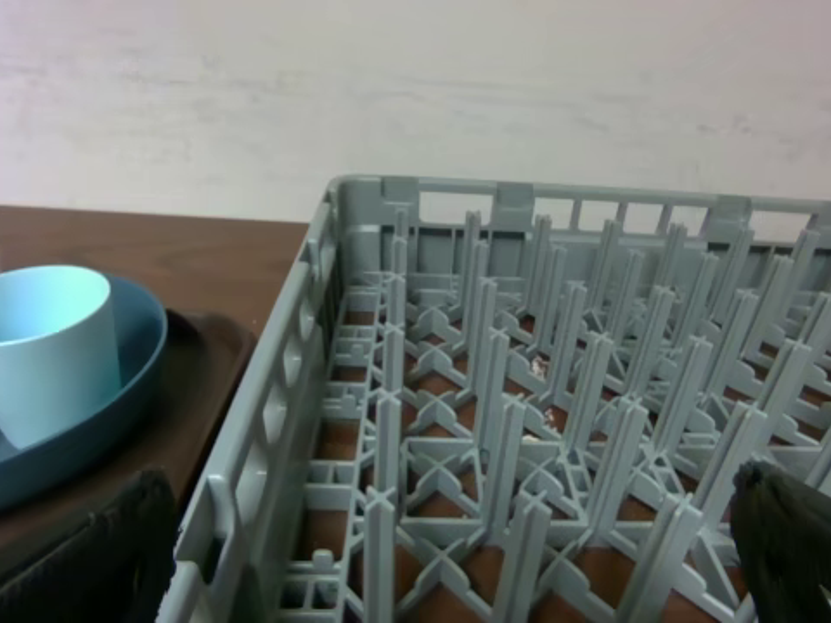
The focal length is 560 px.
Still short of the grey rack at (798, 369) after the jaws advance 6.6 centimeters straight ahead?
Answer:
Yes
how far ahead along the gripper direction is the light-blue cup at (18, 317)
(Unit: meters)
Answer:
0.201 meters
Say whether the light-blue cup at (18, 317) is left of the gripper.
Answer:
Yes
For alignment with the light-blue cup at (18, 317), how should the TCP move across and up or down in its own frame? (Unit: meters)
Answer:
0.233 meters to the left and 0.059 meters down
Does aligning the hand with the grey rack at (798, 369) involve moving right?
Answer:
Yes
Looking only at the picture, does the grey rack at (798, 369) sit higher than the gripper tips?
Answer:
Yes
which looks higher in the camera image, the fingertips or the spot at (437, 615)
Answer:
The fingertips
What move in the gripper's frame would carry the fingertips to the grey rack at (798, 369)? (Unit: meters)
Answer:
0.159 meters to the right, 0.057 meters down and 0.146 meters forward
